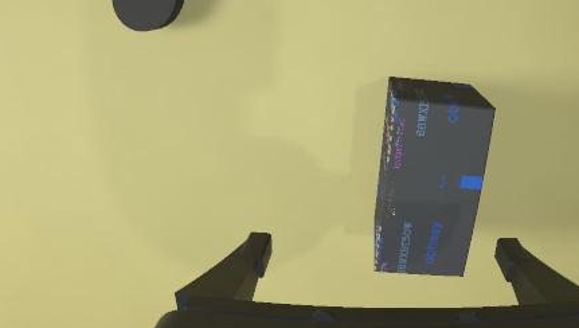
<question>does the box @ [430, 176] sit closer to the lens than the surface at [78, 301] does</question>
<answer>yes</answer>
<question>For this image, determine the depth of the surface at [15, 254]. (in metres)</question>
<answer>0.319 metres</answer>
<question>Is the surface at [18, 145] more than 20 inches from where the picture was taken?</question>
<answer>no</answer>
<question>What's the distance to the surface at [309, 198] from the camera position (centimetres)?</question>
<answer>25.6 centimetres</answer>
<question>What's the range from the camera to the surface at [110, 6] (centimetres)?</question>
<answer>23.7 centimetres</answer>
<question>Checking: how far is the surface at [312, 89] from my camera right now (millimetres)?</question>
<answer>234 millimetres</answer>
